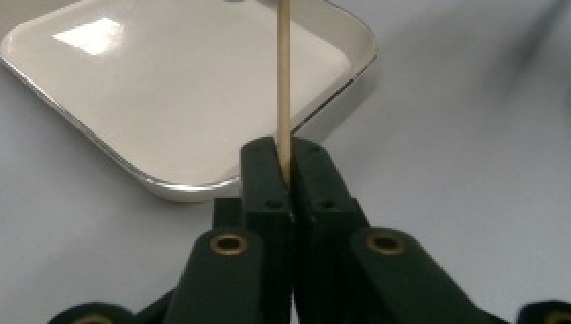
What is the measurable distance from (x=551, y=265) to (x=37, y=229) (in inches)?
7.41

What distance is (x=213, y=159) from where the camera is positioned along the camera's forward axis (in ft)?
0.57

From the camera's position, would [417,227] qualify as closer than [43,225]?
No

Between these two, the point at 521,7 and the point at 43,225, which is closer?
the point at 43,225

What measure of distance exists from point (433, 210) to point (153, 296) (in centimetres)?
11.4

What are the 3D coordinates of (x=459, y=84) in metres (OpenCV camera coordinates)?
(0.093, -0.042, 0.249)

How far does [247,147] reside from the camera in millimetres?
104

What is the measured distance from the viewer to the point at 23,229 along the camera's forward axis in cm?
13.7

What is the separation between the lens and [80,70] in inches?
7.38

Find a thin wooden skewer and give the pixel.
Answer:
[284,58]

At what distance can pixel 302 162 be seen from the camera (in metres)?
0.10

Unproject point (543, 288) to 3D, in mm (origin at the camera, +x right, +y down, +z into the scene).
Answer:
(93, 46, 174)

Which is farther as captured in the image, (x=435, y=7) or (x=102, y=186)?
(x=435, y=7)

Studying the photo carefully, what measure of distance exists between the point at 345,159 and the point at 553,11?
244 mm

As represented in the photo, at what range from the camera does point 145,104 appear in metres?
0.18

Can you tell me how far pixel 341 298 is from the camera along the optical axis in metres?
0.08

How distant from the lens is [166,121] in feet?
0.59

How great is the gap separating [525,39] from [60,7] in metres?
0.28
